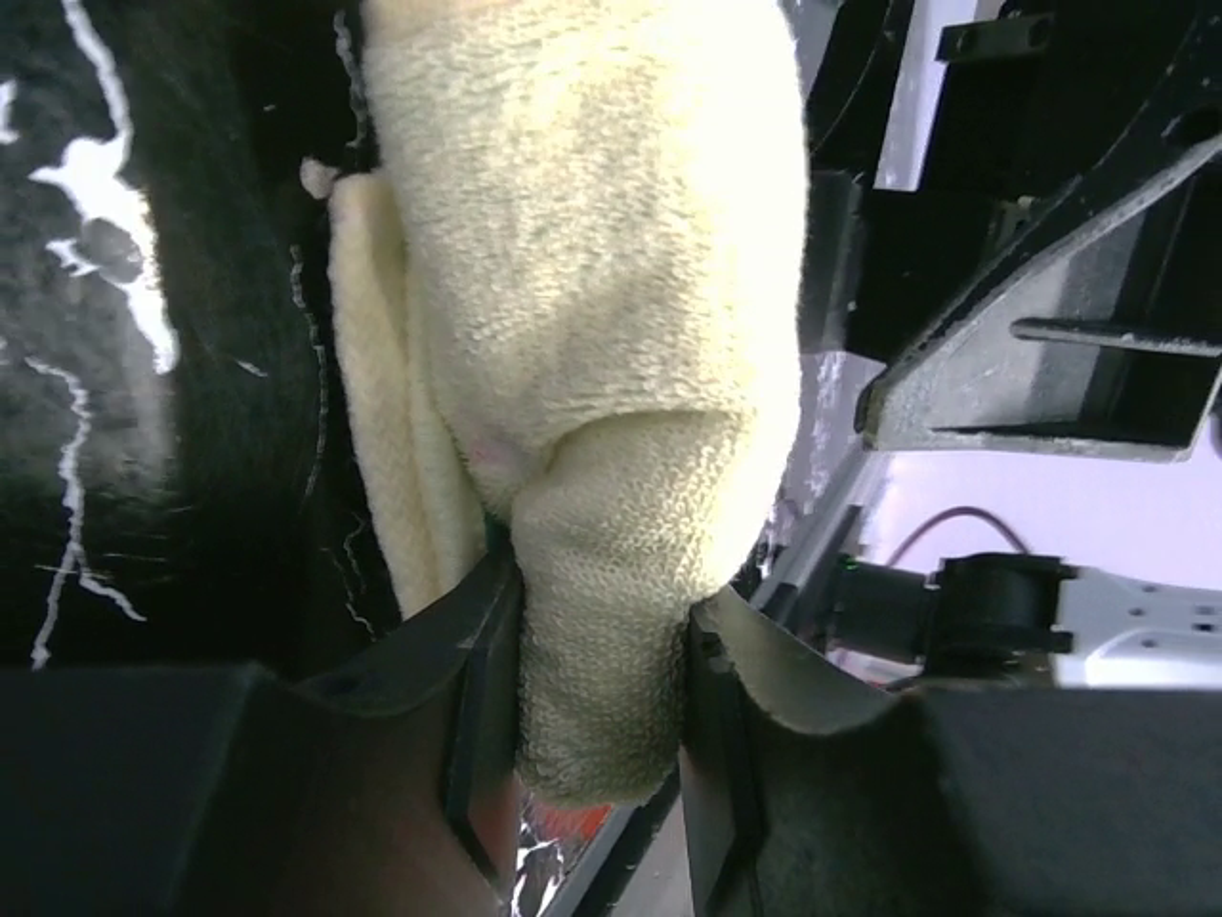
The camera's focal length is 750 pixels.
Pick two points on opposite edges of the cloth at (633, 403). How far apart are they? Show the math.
Real span: about 6.8 cm
Edges: (350, 403), (797, 403)
Span in pixels = 797 - 350 = 447 px
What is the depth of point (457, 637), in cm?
9.4
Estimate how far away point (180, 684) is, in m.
0.035
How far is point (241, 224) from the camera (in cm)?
9.8
